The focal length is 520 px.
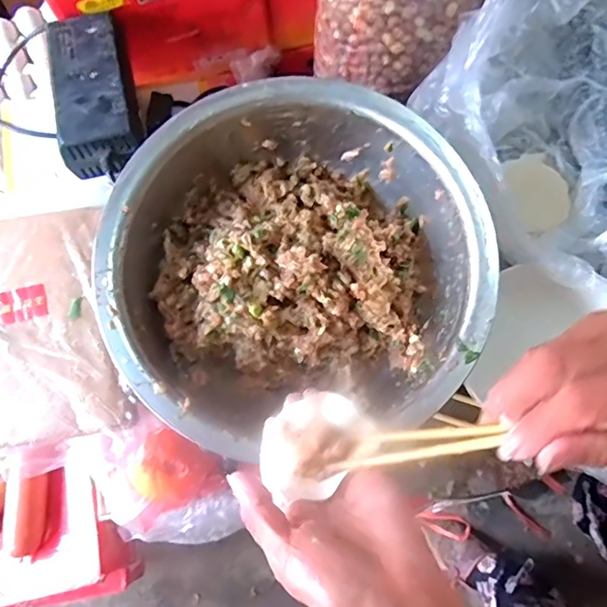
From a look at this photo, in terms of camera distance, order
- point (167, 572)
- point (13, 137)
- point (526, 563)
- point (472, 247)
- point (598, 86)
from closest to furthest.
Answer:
point (472, 247)
point (598, 86)
point (13, 137)
point (526, 563)
point (167, 572)

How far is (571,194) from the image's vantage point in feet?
1.743

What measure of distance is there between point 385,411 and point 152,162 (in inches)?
11.34

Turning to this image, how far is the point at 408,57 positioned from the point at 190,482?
515mm

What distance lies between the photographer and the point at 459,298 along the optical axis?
17.16 inches

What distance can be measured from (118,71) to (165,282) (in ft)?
0.730

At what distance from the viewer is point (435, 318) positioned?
1.550 ft

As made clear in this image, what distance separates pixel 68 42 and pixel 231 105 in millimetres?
212

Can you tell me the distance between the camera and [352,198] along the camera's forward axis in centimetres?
51.9

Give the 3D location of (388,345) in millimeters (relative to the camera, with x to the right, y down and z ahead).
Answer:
(80, 40, 492)

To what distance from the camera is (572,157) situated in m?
0.541

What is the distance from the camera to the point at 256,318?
0.431m

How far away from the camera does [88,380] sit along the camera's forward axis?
43.9 cm

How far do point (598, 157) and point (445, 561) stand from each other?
0.830m

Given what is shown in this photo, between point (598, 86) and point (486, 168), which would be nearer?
point (486, 168)

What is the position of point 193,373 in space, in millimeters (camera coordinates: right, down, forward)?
(-97, 61, 456)

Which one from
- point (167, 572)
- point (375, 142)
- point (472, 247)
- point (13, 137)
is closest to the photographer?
point (472, 247)

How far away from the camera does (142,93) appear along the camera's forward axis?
564mm

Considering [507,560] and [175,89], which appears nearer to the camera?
[175,89]

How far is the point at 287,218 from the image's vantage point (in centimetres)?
47.5

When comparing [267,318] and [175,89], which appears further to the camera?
[175,89]

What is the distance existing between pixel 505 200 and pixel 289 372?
246 millimetres

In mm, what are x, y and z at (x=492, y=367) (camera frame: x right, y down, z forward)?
(178, 61, 492)
